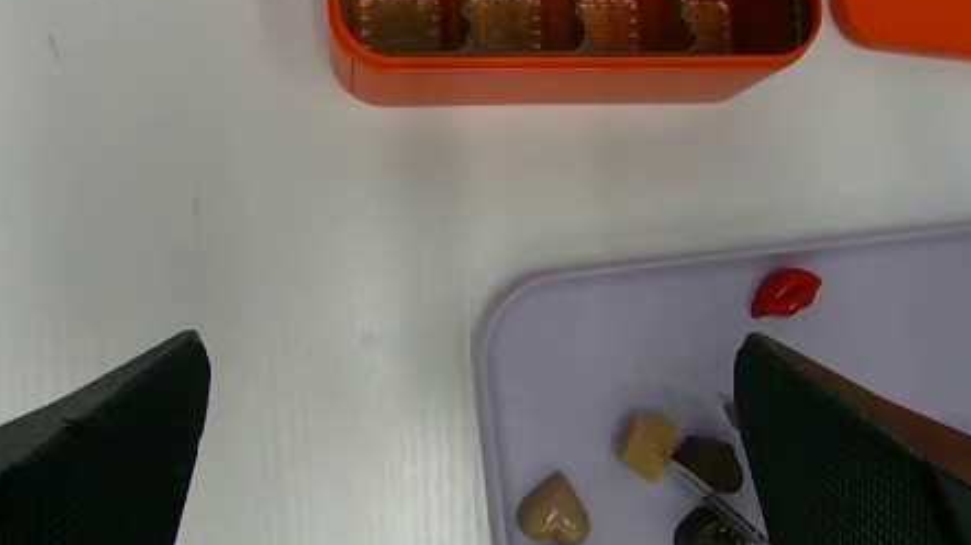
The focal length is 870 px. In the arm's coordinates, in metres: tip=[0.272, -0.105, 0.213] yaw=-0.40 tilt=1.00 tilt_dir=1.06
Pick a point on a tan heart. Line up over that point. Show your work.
Tan heart: at (554, 515)
Where the gripper would land: (391, 355)
Gap right in the image ≈ 0.065 m
Gap up in the image ≈ -0.063 m
Image right, in the arm's axes = (cos(yaw), sin(yaw)) = (cos(-0.40), sin(-0.40)) = (0.921, -0.389)
Image up, in the arm's axes = (-sin(yaw), cos(yaw)) = (0.389, 0.921)
Move = gap right · image right + gap up · image up = 0.065 · (0.921, -0.389) + (-0.063) · (0.389, 0.921) = (0.035, -0.083) m
Target = tip + move = (0.272, -0.105) + (0.035, -0.083) = (0.307, -0.188) m
Length of the move = √(0.035² + (-0.083)²) = 0.090 m
Lined up before the move (within 0.02 m)? 0.090 ≥ 0.02, so no
